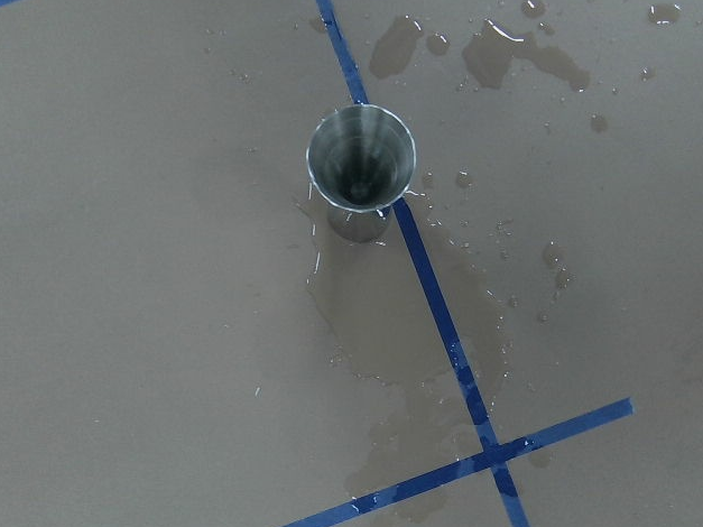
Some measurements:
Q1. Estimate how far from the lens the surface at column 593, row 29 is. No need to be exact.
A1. 35 centimetres

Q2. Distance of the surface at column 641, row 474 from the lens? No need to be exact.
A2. 32 centimetres

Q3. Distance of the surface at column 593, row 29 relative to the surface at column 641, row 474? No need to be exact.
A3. 29 centimetres

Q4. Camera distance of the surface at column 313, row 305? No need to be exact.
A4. 34 centimetres

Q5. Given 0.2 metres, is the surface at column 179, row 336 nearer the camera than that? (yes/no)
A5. No

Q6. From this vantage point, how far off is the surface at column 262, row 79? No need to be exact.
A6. 35 centimetres

